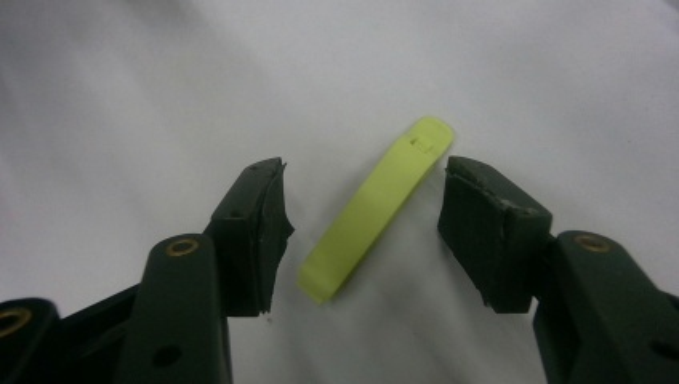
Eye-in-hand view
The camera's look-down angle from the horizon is 75 deg.
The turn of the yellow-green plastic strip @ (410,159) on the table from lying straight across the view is 52 deg.
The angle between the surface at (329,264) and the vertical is 86 deg.
